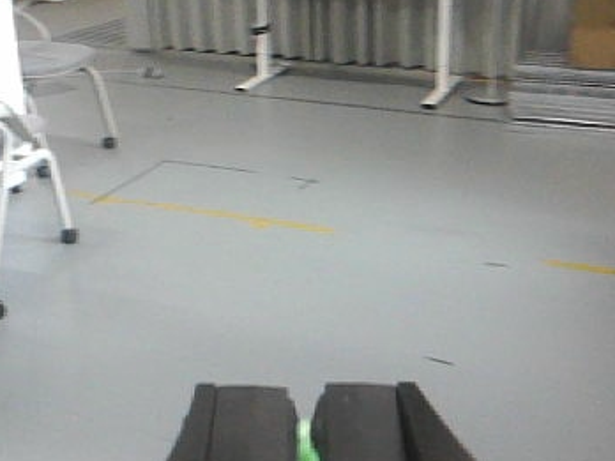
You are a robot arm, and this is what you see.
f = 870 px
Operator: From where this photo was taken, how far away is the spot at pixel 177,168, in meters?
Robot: 3.452 m
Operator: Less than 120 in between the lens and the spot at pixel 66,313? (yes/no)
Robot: yes
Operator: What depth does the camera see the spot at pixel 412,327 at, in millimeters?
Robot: 2263 mm
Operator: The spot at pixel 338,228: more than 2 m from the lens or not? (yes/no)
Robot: yes
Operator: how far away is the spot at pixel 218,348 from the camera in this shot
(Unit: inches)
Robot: 85.4 in
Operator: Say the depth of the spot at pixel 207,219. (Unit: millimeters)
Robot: 2948 mm
